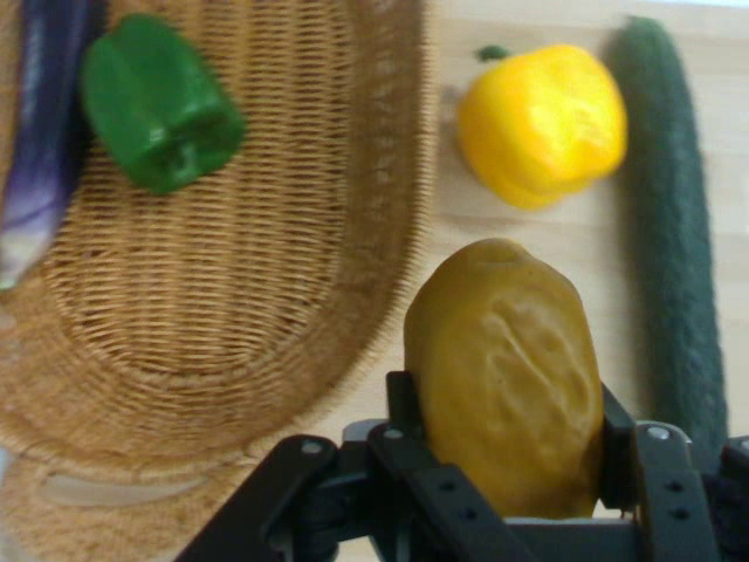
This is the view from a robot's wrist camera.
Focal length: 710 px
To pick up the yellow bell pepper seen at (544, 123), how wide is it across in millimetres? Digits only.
82
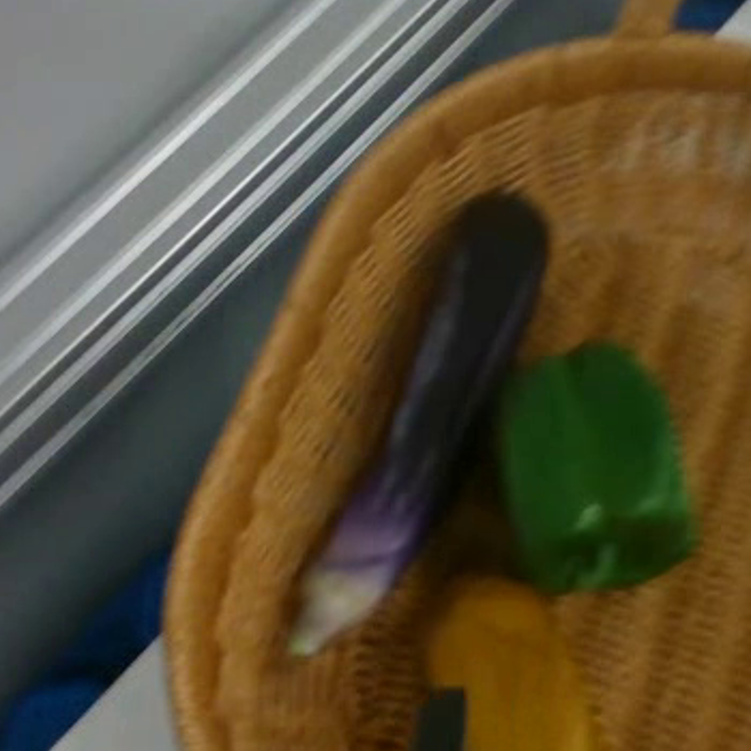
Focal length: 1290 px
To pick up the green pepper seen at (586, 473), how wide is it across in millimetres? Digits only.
62
